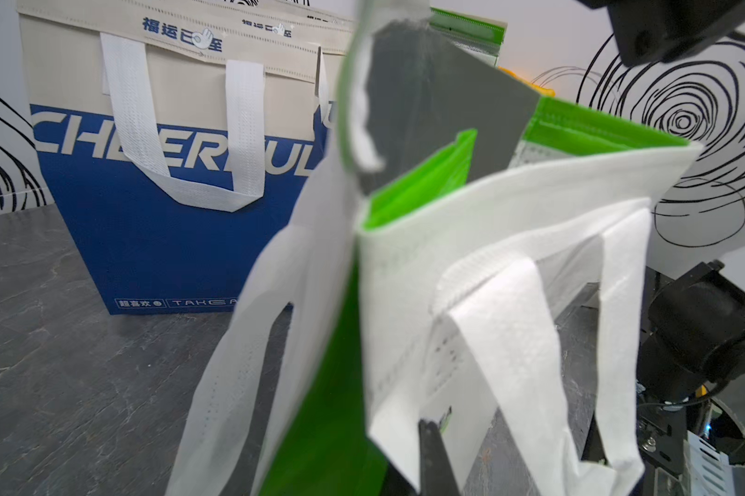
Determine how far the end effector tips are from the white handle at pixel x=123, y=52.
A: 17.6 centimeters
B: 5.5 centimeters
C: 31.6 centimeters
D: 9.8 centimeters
C: 31.6 centimeters
